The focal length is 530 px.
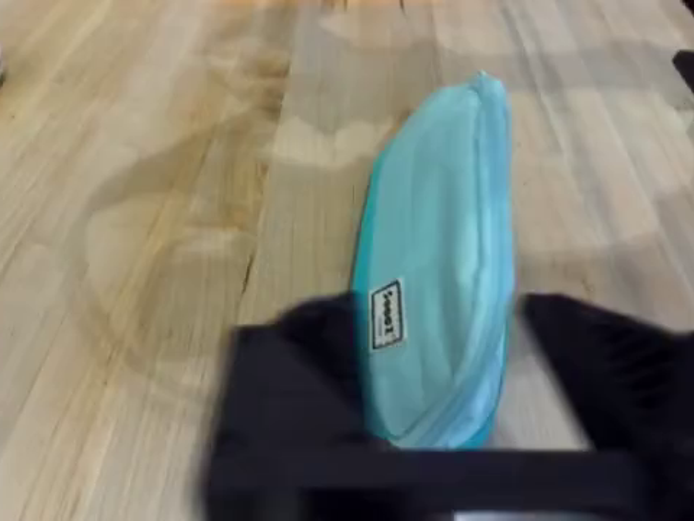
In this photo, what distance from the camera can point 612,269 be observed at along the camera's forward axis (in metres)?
0.351

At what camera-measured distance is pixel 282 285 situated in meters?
0.309

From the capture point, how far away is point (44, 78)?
0.412m

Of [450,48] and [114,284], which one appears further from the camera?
[450,48]

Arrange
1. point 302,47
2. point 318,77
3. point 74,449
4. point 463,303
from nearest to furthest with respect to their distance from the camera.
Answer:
point 463,303
point 74,449
point 318,77
point 302,47

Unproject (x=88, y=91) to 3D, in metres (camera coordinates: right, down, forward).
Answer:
(-0.203, -0.133, 0.407)

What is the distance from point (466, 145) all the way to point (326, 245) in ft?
0.381

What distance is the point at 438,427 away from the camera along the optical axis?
209 millimetres

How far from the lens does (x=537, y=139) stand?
1.429 ft

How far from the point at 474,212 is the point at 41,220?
26.0 centimetres

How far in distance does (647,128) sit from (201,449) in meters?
0.443

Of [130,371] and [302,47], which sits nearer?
[130,371]

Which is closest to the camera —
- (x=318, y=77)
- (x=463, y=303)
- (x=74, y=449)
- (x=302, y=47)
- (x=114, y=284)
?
(x=463, y=303)

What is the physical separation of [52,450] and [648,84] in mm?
566

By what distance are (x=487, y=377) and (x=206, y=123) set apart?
0.297 m

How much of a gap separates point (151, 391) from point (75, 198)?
0.151m

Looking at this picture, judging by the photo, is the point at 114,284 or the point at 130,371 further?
the point at 114,284

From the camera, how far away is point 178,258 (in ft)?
1.024

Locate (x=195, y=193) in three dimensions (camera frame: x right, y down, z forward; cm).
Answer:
(-10.1, -4.5, 34.9)

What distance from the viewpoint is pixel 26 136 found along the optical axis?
36.5 cm

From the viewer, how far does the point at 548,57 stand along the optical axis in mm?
529

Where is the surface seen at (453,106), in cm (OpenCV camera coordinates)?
(5.6, -8.1, 28.1)

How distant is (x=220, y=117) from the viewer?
405 millimetres
